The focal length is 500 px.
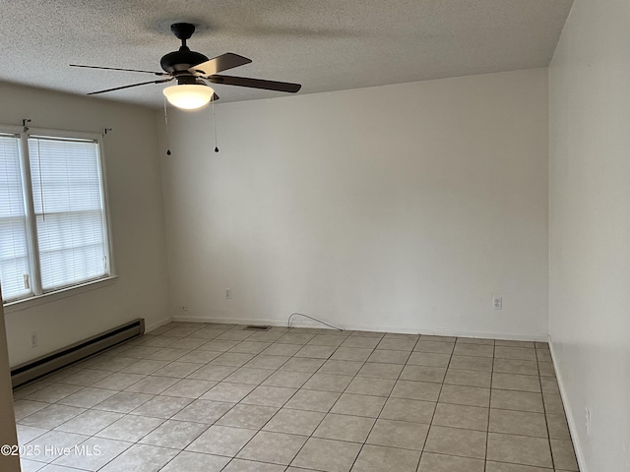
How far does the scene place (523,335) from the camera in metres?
4.63

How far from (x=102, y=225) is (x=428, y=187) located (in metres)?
3.23

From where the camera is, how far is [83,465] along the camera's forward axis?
2.87 meters

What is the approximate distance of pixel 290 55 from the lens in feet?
11.7

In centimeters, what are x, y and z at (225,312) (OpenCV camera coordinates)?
(-102, 88, 575)

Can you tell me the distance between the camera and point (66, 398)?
12.6 ft

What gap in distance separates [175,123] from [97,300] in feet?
7.02

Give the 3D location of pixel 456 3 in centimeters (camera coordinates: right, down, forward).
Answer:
(75, -123, 265)

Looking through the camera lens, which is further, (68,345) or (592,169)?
(68,345)

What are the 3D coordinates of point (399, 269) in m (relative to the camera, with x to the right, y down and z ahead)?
(0.84, 0.34, 4.98)

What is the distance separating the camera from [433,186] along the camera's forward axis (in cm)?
479

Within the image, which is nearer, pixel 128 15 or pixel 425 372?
pixel 128 15

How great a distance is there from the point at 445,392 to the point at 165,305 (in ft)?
11.6

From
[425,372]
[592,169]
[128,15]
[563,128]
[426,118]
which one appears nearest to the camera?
[592,169]

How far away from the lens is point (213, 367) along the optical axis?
14.4 feet

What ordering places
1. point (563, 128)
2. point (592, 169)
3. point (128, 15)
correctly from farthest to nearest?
point (563, 128) > point (128, 15) > point (592, 169)

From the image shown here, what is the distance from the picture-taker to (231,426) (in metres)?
3.27

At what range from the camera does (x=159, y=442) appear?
121 inches

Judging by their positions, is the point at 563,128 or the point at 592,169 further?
the point at 563,128

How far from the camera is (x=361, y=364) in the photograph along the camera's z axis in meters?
4.27

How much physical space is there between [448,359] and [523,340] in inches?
34.3

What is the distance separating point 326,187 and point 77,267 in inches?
99.3

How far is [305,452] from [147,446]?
98 centimetres
